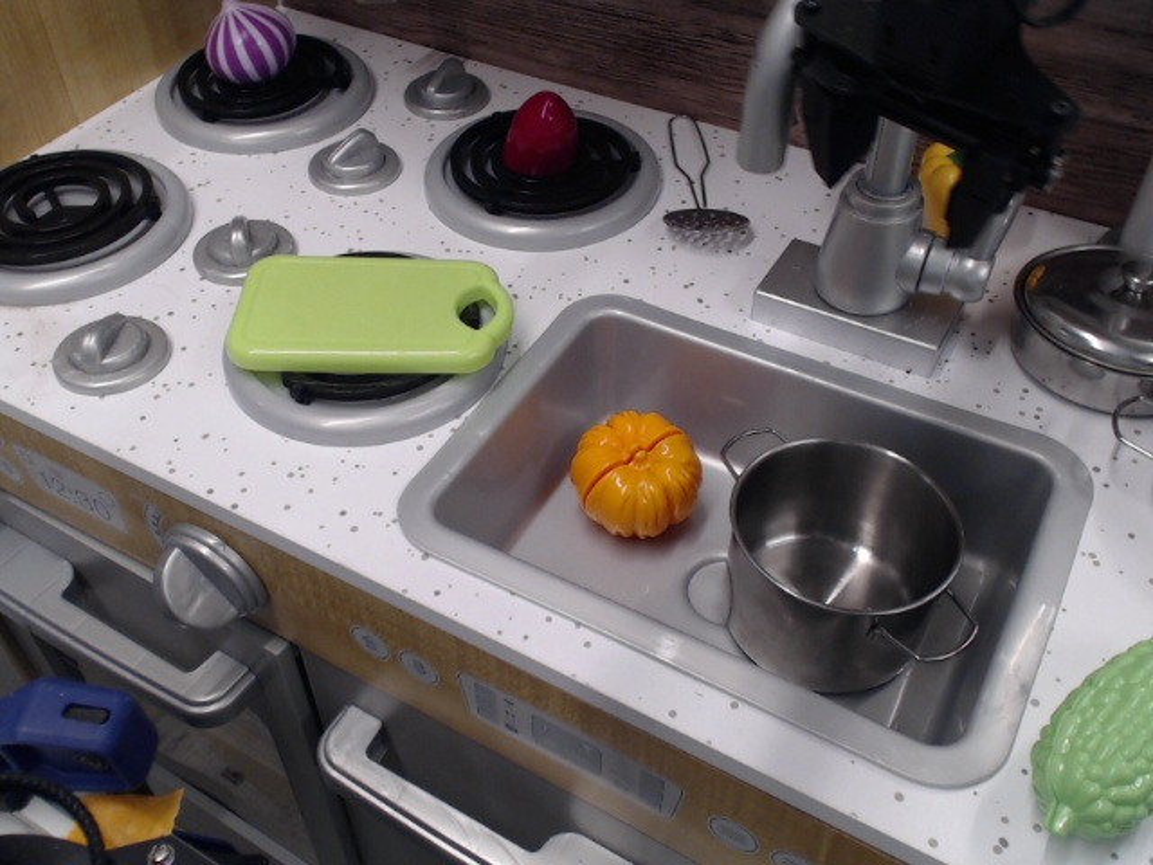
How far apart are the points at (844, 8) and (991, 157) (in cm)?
7.2
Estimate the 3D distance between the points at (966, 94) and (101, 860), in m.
0.325
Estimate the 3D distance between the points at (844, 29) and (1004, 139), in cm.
6.4
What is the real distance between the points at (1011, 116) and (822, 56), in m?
0.072
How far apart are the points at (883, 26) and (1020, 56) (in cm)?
4.5
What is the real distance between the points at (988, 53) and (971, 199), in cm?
4.5
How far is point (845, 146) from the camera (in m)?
0.402
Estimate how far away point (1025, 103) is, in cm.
33.2
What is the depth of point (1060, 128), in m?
0.325
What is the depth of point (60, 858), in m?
0.273
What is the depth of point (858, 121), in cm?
39.9
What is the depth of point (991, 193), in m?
0.351
